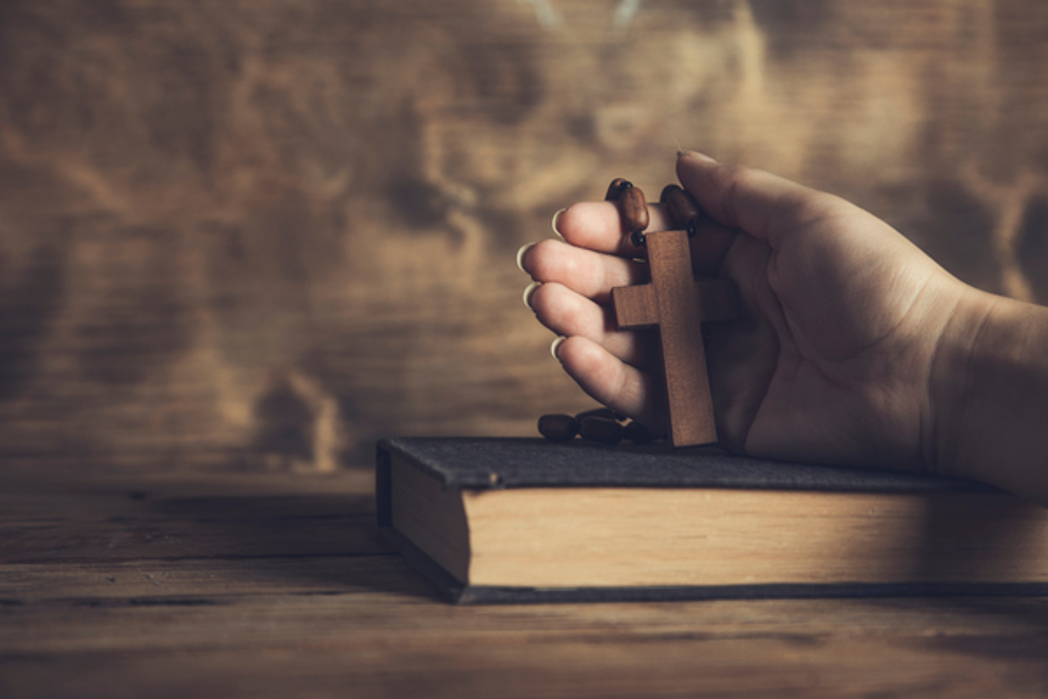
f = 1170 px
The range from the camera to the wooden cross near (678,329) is 40.0 cm.
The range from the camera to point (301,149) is 51.9 cm.
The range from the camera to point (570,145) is 53.1 cm.
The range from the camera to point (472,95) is 52.6 cm.
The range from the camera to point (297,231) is 51.7 cm.
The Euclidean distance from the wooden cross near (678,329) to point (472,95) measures 18.2 cm.
